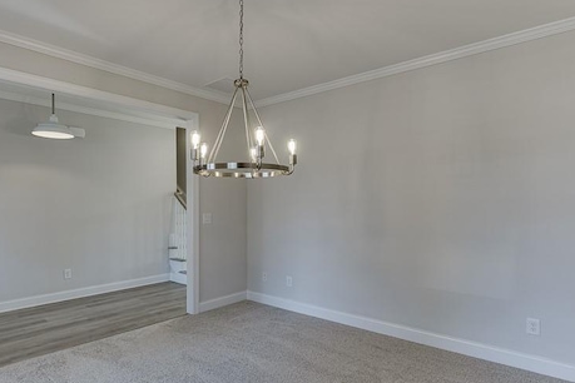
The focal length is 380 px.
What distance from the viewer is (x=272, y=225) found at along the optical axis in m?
4.83

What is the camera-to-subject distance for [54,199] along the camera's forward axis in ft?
15.6

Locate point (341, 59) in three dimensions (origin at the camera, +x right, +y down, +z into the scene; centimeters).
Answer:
(49, -123, 368)

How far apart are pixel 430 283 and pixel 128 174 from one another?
4428 millimetres

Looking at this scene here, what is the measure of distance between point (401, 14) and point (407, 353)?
2781mm

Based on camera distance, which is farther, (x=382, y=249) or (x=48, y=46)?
(x=382, y=249)

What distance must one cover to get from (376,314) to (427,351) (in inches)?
23.8

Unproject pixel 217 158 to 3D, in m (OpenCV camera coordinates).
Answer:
(-0.90, -0.41, 4.69)

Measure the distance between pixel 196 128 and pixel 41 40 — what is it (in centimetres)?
183

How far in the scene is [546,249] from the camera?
314 cm

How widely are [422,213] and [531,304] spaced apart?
43.0 inches

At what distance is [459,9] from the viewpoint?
2.86 metres

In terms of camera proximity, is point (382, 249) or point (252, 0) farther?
point (382, 249)

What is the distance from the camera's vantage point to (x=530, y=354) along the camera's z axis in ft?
10.4

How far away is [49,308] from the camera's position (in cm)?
440

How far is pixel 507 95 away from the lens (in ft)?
10.9

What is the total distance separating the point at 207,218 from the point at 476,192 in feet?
9.28

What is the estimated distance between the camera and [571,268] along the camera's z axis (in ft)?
9.99

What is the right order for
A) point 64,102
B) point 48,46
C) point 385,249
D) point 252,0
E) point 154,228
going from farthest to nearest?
point 154,228 → point 64,102 → point 385,249 → point 48,46 → point 252,0

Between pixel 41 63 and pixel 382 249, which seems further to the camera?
pixel 382 249

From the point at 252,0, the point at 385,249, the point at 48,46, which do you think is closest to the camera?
the point at 252,0

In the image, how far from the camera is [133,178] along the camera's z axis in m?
5.71

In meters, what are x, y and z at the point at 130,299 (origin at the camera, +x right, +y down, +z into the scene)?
(-2.15, 1.49, 4.90)
